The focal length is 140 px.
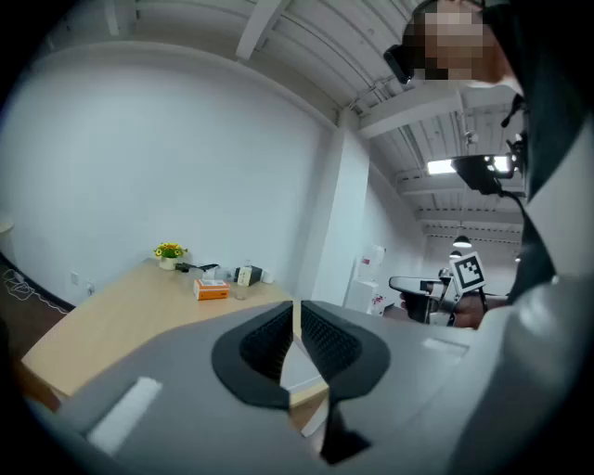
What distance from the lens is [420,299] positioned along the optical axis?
7.48 inches

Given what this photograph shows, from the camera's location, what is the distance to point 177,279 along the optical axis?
0.60 metres

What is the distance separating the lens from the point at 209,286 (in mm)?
558

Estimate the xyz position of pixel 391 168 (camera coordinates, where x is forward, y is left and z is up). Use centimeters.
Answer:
(260.7, -209.4, 151.5)

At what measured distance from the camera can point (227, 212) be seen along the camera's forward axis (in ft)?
3.36

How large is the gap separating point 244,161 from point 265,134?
1.200ft

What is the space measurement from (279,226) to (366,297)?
1.36 metres

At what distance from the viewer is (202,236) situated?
929 millimetres

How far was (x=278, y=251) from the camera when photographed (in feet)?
4.30

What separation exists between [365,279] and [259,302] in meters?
1.50

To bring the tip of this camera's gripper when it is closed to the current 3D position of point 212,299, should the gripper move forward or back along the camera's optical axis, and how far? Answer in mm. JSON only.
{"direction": "forward", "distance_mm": 453}

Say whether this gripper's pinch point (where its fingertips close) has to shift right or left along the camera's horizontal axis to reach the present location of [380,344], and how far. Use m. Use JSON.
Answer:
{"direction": "right", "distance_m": 0.031}

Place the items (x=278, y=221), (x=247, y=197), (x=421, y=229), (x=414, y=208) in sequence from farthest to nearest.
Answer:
(x=421, y=229)
(x=414, y=208)
(x=278, y=221)
(x=247, y=197)

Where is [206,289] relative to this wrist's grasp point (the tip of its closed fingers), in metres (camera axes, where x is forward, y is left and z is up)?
(0.434, 0.417, -0.190)

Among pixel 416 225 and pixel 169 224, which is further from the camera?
pixel 416 225

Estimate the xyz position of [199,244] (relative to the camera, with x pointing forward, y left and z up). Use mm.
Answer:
(917, 731, -63)

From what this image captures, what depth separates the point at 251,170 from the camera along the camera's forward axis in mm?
1093

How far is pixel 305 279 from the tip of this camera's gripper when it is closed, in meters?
1.32

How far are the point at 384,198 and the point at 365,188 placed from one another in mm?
1390

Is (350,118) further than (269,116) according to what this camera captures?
Yes

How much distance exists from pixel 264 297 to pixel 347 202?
1.26m

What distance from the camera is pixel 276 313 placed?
92 mm

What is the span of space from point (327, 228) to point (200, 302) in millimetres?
1143

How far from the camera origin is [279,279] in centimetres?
133.6

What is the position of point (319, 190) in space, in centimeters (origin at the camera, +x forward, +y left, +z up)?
(151.4, -25.0, 50.9)

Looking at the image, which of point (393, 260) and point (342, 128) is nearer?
point (342, 128)

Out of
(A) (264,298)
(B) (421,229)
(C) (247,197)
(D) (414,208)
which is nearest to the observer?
(A) (264,298)
